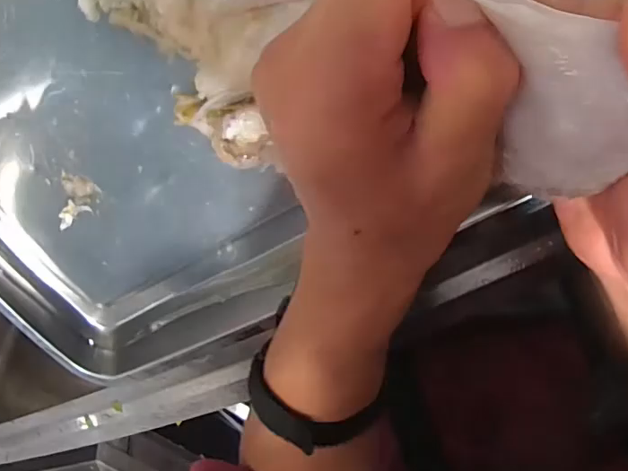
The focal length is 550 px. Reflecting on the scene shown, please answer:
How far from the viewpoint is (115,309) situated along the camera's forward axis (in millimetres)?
414

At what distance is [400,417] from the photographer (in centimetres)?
40.8

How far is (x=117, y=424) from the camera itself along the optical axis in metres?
0.564

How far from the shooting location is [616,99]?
4.33 inches

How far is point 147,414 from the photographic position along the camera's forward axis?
540 mm

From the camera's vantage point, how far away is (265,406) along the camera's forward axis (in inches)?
10.28

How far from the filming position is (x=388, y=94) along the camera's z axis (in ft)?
0.411

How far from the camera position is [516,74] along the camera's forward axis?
12.0 centimetres
